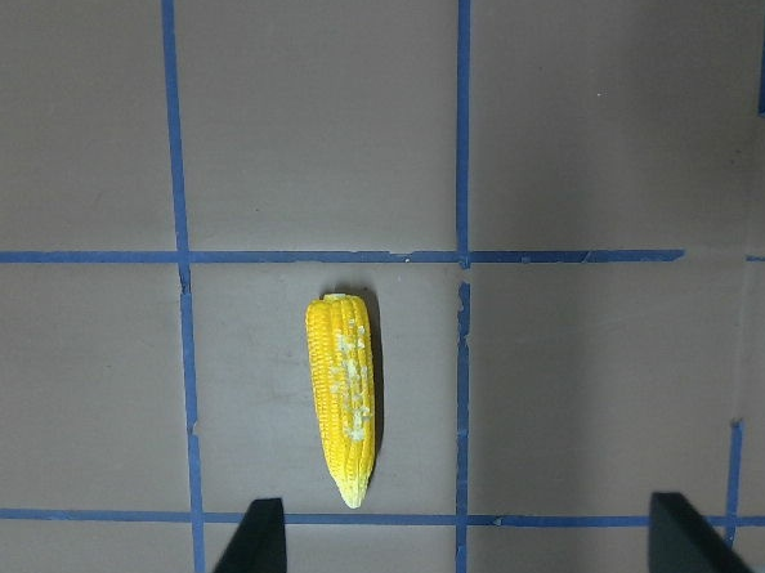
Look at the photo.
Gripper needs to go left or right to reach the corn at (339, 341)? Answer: Left.
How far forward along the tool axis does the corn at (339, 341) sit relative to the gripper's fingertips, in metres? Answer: 0.309 m.
